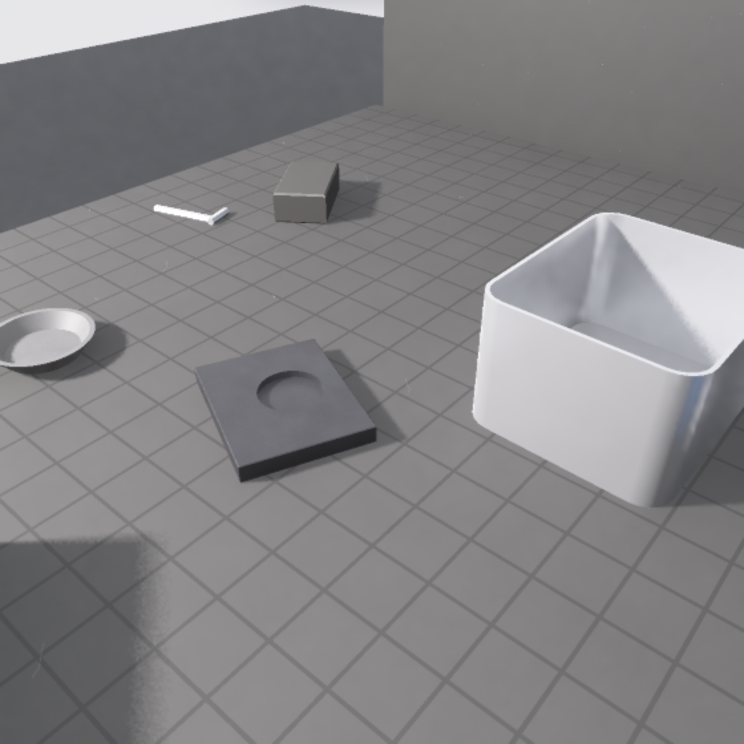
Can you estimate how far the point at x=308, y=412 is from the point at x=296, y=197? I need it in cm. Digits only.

26.2

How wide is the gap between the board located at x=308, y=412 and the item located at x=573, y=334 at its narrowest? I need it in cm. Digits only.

5.7

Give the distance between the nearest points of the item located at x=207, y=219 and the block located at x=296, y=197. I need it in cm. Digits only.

4.1

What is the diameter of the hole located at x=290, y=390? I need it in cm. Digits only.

3.7

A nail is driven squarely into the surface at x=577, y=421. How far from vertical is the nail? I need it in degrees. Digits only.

90

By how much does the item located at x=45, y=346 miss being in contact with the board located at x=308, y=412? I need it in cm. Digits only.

7.2

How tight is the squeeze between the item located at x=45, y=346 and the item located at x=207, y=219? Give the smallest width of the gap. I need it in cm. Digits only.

16.6

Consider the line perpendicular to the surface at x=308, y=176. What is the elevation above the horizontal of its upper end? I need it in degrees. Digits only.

90

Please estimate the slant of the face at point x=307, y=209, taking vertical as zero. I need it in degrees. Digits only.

0

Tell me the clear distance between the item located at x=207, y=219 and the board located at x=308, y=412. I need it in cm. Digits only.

20.8

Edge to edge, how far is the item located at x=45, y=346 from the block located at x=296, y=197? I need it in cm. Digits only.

19.4

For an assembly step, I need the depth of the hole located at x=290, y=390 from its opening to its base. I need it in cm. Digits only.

0.4

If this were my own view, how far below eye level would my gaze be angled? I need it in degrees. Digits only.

36

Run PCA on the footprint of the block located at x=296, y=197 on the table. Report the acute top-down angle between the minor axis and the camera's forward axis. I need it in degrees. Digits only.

84

